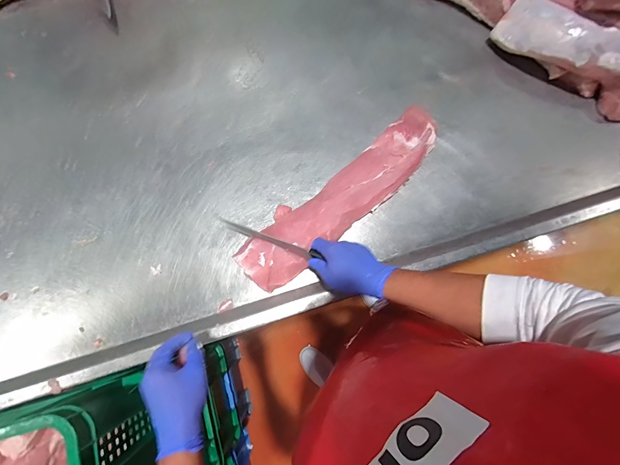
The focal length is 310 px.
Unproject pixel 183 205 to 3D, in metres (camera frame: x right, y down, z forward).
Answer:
(-0.276, -0.059, 0.678)

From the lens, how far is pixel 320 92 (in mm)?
736

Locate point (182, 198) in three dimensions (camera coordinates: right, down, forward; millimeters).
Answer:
(-279, -74, 682)

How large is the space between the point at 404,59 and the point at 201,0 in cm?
53.3

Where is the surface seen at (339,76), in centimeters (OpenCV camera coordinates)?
(7.2, -37.5, 74.5)

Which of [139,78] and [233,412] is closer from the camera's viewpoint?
[139,78]

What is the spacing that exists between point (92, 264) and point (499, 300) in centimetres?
73.4

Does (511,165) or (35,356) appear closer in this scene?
(35,356)

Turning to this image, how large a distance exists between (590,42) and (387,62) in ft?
1.395

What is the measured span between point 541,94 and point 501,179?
0.239 m

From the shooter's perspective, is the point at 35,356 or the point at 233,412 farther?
the point at 233,412

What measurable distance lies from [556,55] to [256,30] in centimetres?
69.7

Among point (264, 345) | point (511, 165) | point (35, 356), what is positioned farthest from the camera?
point (264, 345)

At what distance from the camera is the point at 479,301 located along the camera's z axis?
0.393m

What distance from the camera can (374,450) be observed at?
23.3 centimetres

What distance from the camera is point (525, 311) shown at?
0.362 metres

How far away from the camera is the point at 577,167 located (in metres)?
0.686

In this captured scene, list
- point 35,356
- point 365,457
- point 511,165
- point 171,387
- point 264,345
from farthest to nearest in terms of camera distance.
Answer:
point 264,345 > point 511,165 > point 35,356 > point 171,387 > point 365,457

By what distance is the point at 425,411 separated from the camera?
9.15 inches

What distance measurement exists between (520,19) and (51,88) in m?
1.095

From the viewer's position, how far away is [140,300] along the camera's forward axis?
0.633 m

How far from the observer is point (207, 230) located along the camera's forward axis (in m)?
0.667

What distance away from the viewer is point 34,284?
2.083ft
